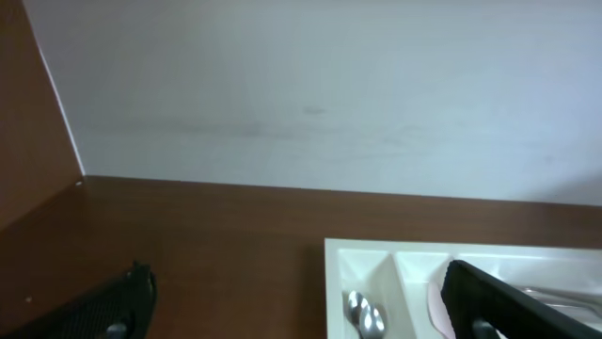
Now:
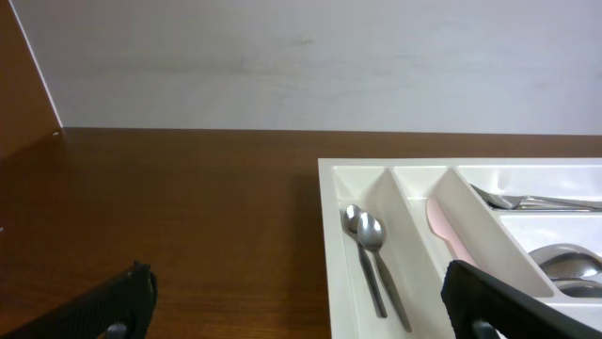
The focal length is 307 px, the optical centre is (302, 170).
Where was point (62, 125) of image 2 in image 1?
[84, 173]
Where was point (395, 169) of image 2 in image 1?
[398, 254]
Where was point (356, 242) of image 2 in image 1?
[358, 334]
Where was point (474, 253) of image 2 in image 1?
out of view
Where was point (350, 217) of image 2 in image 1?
[353, 306]
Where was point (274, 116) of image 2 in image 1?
[284, 175]
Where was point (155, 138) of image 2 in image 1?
[170, 192]
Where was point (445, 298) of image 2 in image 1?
on the gripper
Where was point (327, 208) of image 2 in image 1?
[331, 302]
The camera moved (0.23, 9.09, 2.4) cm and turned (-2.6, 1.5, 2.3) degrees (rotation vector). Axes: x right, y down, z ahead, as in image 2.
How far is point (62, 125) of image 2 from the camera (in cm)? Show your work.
Same point in image 1: (84, 173)
Lens distortion: small
With the camera's turn undone = (84, 173) rotated by (2.6, -1.5, -2.3) degrees = (72, 168)
Disparity in y = 168 - 125 = 43 px
Pixels from centre = 168 - 170 = -2 px
Depth = (focal length * move down - pixels from centre * move ahead) / disparity = (307 * 9.09 - (-2) * 2.4) / 43 = (2790.63 - (-4.8)) / 43 = 2795.43 / 43 = 65.0 cm
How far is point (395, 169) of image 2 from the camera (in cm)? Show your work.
Same point in image 1: (398, 254)
Lens distortion: small
With the camera's turn undone = (398, 254) rotated by (2.6, -1.5, -2.3) degrees = (391, 235)
Disparity in y = 235 - 169 = 66 px
Pixels from centre = 235 - 170 = 65 px
Depth = (focal length * move down - pixels from centre * move ahead) / disparity = (307 * 9.09 - 65 * 2.4) / 66 = (2790.63 - 156) / 66 = 2634.63 / 66 = 39.9 cm
